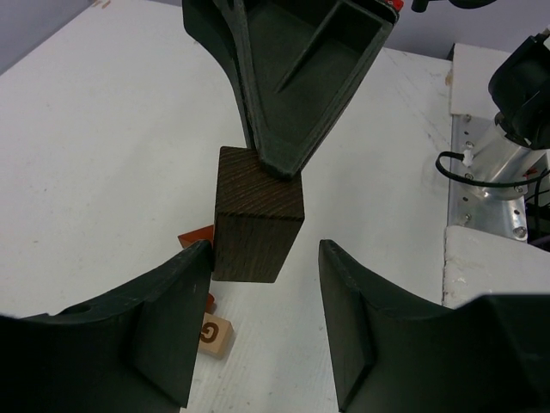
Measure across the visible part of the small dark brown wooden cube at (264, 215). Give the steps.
Physical span ≈ 3.0 cm
Edge pixels: (215, 213), (303, 217)
Span in the image = sqrt((303 - 215)^2 + (217 - 213)^2) = 88 px
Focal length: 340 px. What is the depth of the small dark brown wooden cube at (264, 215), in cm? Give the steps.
Distance = focal length * physical span / span in the image = 340 * 3.0 / 88 = 11.6 cm
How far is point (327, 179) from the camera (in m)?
0.450
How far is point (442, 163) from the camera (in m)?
0.457
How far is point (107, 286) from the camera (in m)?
0.353
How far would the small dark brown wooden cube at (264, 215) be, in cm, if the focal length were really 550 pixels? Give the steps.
Distance = focal length * physical span / span in the image = 550 * 3.0 / 88 = 18.8 cm
